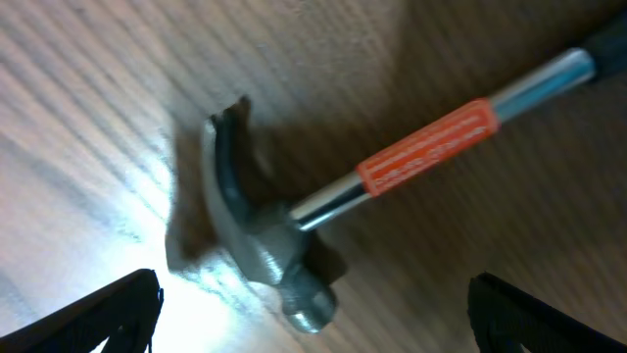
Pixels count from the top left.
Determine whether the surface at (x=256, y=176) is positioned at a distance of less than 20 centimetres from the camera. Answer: yes
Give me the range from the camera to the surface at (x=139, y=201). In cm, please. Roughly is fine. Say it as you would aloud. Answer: ten centimetres
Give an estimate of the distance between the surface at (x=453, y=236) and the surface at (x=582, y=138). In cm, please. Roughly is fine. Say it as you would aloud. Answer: five centimetres
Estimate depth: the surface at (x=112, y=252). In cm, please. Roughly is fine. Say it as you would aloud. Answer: ten centimetres
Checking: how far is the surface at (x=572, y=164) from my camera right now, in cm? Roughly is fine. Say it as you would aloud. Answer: nine centimetres
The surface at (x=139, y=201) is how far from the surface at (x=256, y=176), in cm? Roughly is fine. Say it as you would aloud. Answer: four centimetres
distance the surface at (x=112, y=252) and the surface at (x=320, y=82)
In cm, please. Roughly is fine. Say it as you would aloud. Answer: nine centimetres
